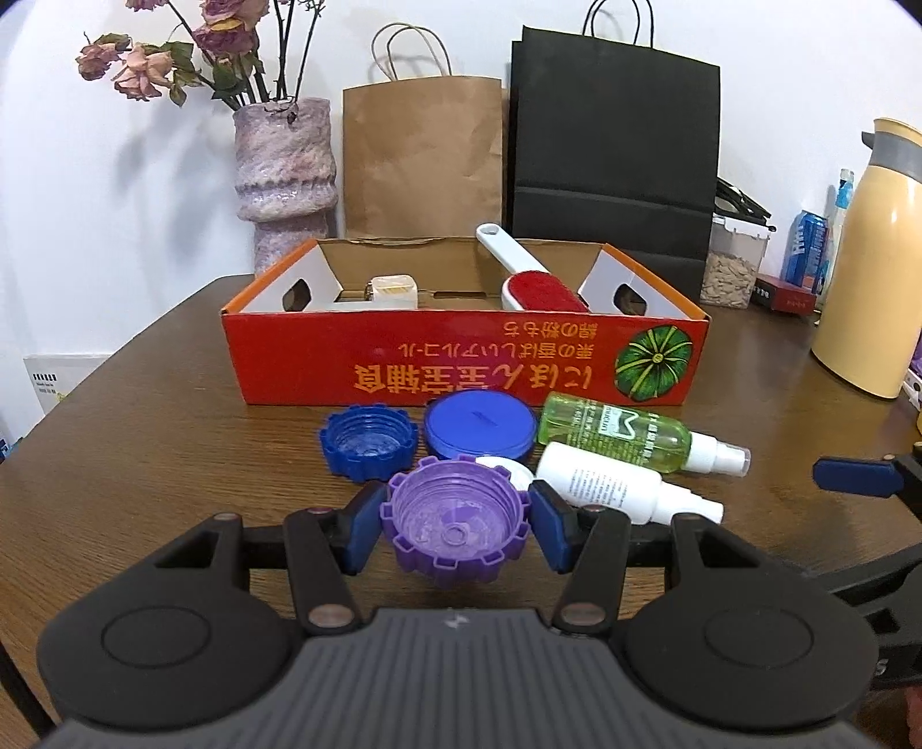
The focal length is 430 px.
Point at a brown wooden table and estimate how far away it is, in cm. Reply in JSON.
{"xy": [173, 449], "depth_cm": 23.9}
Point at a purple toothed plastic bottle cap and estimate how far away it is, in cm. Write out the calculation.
Pixel: (456, 528)
Edges: (381, 520), (527, 520)
Size in pixels = 527 - 381 = 146 px
Physical size ~ 4.7 cm
Distance from the camera = focal length * physical size / size in pixels = 430 * 4.7 / 146 = 13.8 cm
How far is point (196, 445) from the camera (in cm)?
24.4
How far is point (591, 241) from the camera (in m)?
0.471
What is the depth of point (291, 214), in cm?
45.2
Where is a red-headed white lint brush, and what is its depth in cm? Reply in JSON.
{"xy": [532, 284], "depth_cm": 35.1}
